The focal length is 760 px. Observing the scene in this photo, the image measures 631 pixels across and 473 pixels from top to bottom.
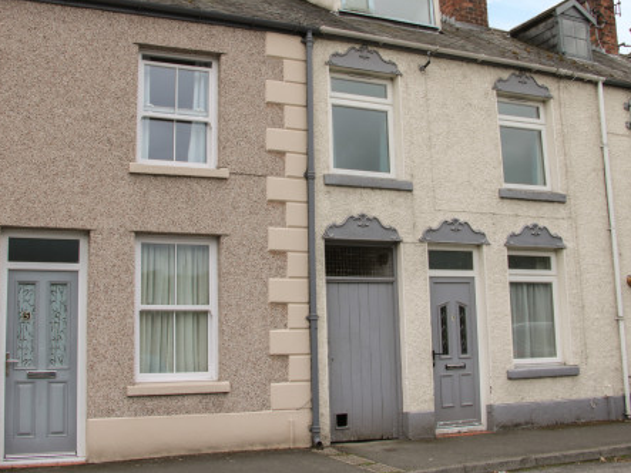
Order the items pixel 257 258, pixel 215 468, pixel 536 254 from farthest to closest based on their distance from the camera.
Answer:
1. pixel 536 254
2. pixel 257 258
3. pixel 215 468

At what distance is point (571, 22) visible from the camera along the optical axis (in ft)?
49.1

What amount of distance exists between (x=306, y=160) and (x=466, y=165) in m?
2.85

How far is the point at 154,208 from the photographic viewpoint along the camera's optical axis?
983 cm

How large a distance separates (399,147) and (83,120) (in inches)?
187

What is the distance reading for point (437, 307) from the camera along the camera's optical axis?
1171 centimetres

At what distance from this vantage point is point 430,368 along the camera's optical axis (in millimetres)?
11289

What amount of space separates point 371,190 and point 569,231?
380 centimetres

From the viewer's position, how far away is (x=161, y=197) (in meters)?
9.88

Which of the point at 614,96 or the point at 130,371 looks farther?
the point at 614,96

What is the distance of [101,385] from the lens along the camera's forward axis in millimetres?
9282

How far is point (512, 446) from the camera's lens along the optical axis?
1018cm

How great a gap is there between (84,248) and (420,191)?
5055 millimetres

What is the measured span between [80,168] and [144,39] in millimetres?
2036

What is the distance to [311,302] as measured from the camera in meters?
10.5

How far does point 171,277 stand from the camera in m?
10.0

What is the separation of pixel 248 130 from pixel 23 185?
10.1 ft

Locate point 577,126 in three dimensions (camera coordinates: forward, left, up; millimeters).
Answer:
(13253, -4561, 1925)

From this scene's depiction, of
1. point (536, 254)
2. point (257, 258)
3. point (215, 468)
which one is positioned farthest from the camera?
point (536, 254)

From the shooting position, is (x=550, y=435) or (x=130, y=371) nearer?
(x=130, y=371)

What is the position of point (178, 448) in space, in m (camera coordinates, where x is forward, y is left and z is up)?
(9.54, 1.71, -2.63)

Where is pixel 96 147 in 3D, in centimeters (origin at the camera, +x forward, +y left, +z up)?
(966, 283, 115)

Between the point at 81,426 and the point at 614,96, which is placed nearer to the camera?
the point at 81,426
